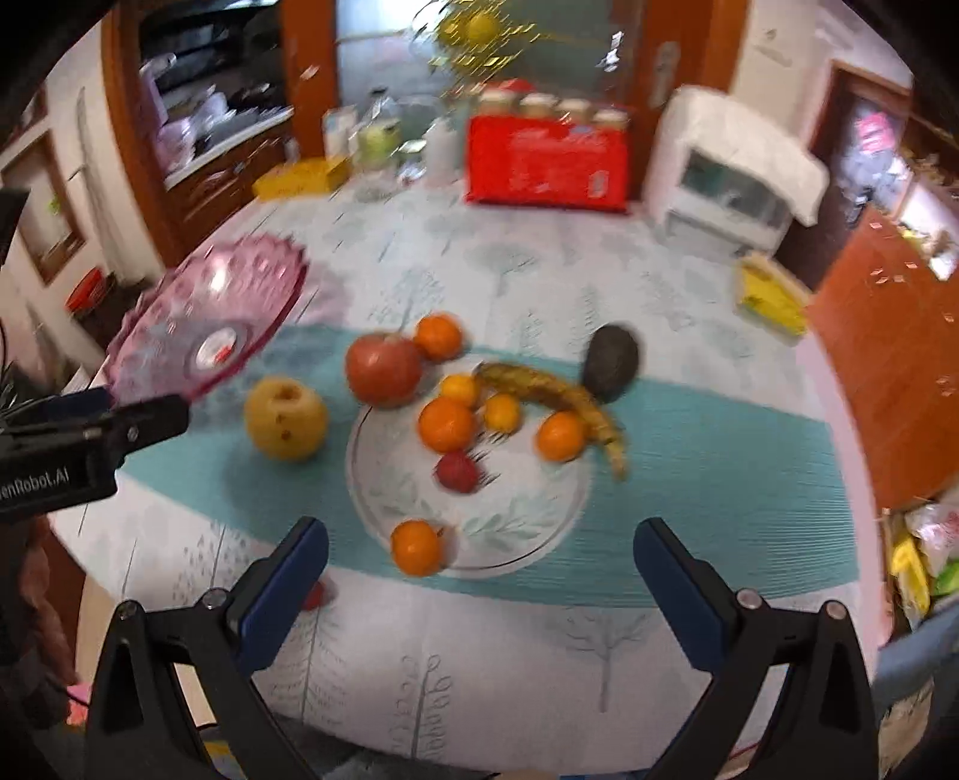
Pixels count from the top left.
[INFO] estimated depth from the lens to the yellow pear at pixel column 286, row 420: 24.0 cm.
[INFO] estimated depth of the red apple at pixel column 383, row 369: 27.9 cm.
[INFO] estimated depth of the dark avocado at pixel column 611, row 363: 30.7 cm.
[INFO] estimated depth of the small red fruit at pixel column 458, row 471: 26.1 cm.
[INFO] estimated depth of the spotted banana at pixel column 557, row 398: 29.9 cm.
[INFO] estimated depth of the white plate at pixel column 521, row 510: 27.4 cm.
